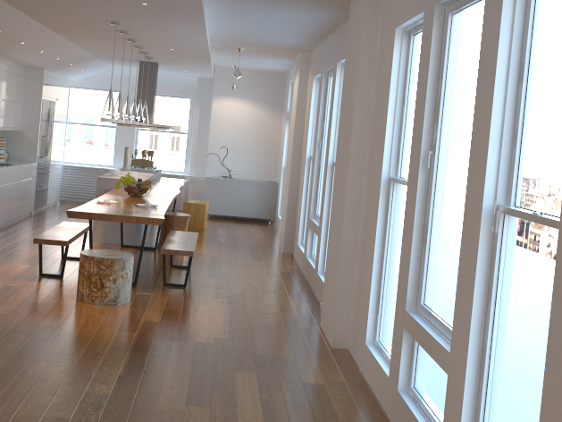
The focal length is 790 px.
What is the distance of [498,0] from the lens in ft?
10.7

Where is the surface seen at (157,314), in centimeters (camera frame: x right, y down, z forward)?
(-101, 85, 656)

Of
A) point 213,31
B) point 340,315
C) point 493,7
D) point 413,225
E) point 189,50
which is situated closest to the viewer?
point 493,7

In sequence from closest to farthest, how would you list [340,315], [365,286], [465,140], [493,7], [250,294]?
[493,7] < [465,140] < [365,286] < [340,315] < [250,294]

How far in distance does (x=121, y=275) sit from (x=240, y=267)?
8.62ft

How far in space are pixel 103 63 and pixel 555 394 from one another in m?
11.7

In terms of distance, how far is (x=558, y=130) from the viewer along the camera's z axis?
2.87m

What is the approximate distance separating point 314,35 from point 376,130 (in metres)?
3.42

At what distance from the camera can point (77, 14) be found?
740 centimetres

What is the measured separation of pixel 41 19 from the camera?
26.2 feet

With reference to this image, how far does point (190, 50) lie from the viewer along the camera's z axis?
982cm

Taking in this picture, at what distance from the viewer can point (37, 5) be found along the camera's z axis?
7030 millimetres

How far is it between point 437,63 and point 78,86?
1149 cm

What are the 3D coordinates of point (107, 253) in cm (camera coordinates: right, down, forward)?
(-151, 37, 689)

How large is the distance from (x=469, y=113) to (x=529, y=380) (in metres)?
1.39

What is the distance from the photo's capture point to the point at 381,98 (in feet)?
18.1

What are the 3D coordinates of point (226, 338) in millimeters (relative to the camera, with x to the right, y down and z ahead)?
(-410, 953, 6016)

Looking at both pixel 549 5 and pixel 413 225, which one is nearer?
pixel 549 5

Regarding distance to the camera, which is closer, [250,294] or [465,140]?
[465,140]

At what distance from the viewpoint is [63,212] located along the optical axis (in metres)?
12.9

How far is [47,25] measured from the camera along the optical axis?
8.49 meters

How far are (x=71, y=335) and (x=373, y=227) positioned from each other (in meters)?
2.27

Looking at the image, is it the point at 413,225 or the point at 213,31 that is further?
the point at 213,31
